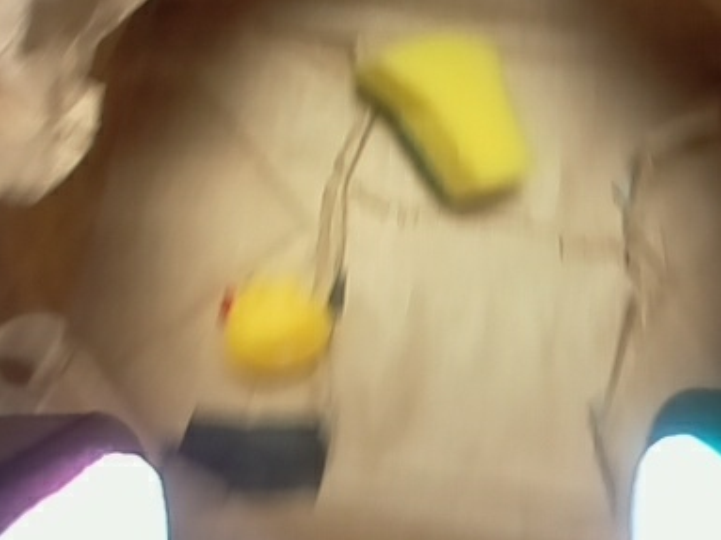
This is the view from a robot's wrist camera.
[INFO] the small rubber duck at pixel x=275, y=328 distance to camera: 213 mm
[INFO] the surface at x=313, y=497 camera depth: 220 mm
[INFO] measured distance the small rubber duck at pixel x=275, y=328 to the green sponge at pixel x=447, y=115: 96 mm
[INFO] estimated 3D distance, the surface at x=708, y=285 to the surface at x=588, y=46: 102 mm
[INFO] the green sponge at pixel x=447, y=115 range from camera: 219 mm
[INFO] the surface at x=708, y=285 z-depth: 228 mm
